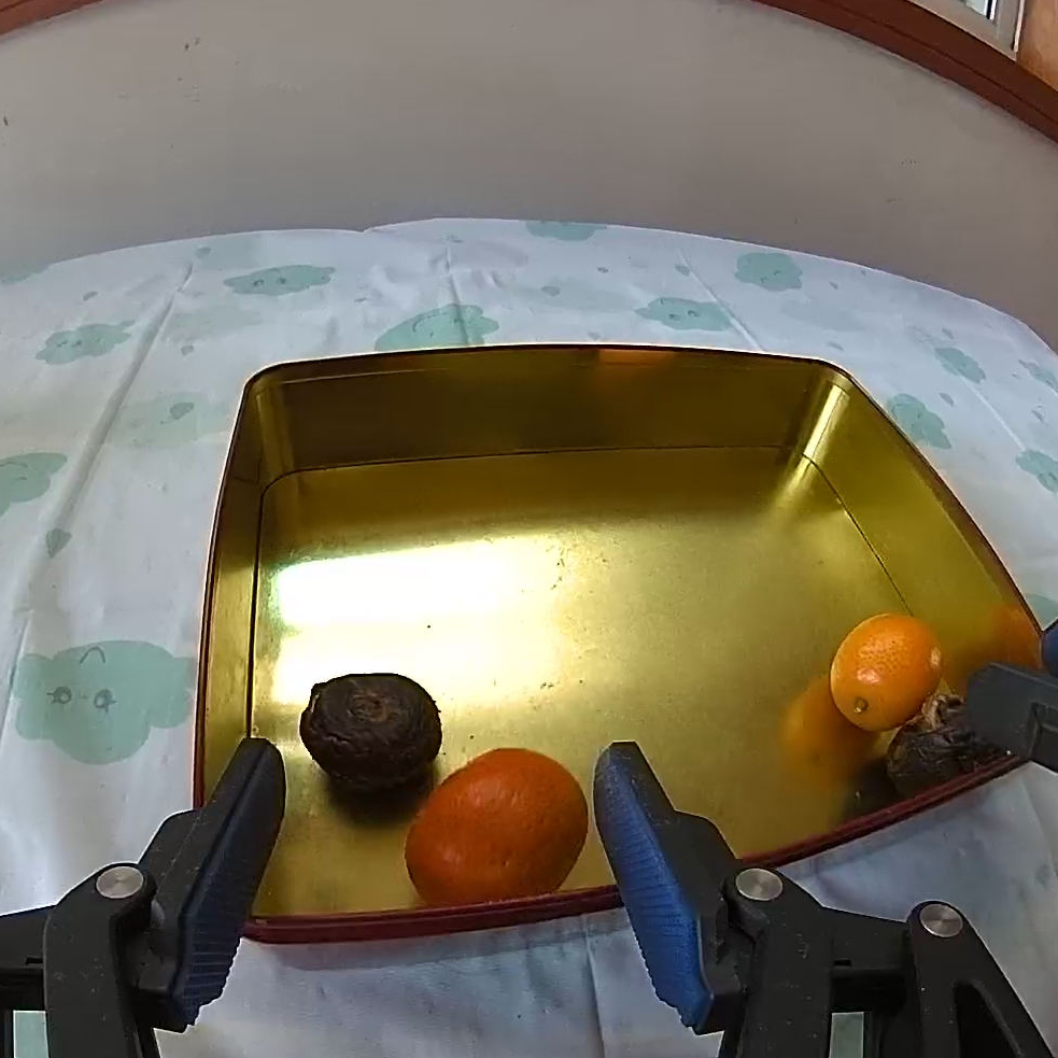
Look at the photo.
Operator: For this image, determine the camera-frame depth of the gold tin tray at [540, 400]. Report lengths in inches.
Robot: I'd estimate 9.4in.
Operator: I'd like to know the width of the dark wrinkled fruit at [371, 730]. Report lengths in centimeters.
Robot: My estimate is 3.5cm.
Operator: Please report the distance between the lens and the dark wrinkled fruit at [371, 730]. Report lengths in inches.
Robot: Around 6.1in.
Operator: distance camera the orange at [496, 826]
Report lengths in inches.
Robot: Roughly 5.0in.
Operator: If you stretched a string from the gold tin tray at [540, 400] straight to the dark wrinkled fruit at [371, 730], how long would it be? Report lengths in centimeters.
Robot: Straight line: 14.3cm.
